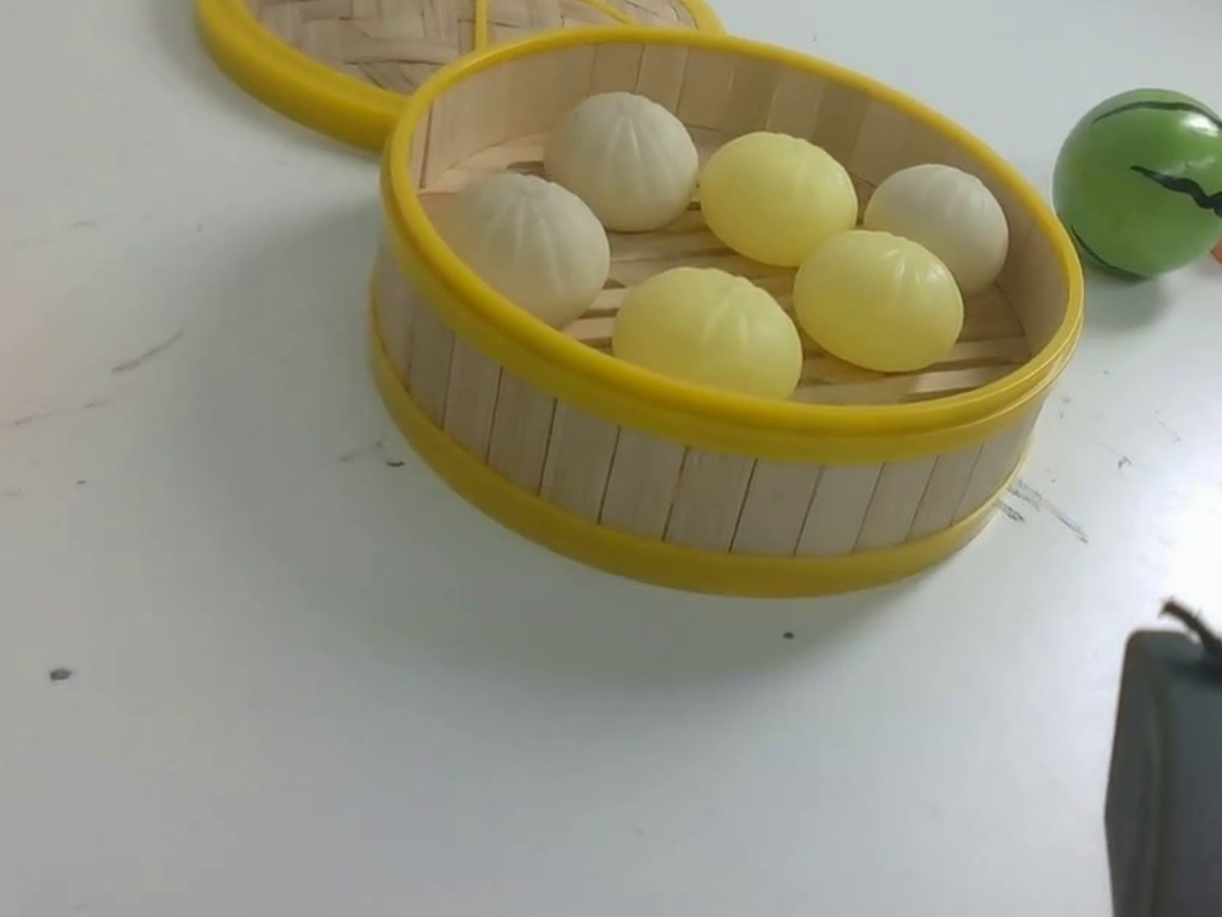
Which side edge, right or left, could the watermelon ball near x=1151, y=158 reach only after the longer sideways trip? Left
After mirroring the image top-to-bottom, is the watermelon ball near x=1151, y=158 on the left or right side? Right
